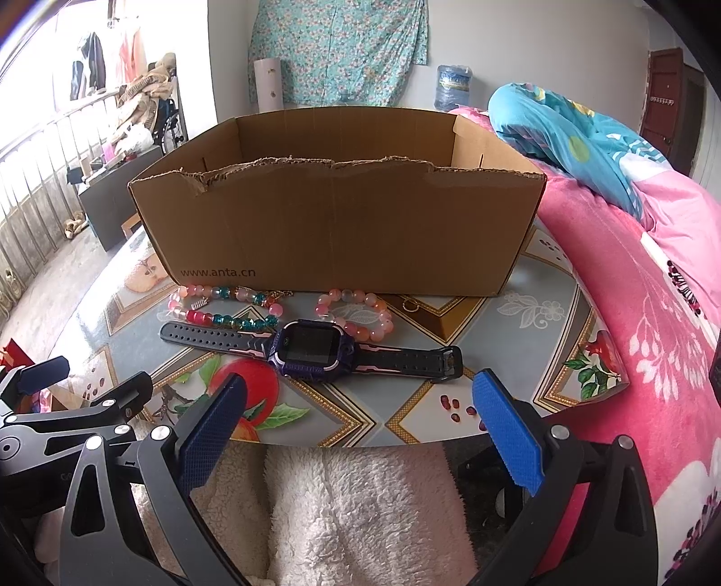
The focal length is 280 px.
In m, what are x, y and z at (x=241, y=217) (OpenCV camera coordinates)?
(-0.077, -0.055, 0.168)

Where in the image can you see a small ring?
[410,306]

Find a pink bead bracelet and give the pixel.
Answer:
[356, 313]

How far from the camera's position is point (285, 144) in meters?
0.333

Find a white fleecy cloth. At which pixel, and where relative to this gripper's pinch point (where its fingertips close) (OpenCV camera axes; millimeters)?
[361, 510], offset (1, 86, -3)

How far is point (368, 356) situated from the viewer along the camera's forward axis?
6.94 inches

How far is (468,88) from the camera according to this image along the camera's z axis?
1.425 meters

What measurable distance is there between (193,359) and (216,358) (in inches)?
0.81

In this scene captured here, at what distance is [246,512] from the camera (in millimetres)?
133

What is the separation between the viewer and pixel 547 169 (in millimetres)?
400

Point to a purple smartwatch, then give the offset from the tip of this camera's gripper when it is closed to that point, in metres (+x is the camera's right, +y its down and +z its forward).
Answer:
(311,350), offset (-0.030, -0.004, 0.042)

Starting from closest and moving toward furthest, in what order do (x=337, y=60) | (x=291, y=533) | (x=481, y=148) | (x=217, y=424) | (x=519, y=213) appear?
(x=217, y=424)
(x=291, y=533)
(x=519, y=213)
(x=481, y=148)
(x=337, y=60)

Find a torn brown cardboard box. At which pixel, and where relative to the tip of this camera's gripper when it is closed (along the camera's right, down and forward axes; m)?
(334,229), offset (-0.016, -0.081, 0.046)

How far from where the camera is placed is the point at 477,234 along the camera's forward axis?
17.2 cm

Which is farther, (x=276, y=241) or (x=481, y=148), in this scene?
(x=481, y=148)

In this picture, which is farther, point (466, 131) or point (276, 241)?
point (466, 131)

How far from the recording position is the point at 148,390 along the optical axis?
12.6cm

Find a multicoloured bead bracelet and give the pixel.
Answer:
[225, 310]

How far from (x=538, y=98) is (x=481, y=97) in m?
1.676

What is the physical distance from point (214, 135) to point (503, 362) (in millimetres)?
367

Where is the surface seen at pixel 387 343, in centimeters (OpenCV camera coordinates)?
(2.1, 3.1, 19.3)

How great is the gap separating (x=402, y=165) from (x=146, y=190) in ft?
0.586

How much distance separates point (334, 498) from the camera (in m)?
0.132
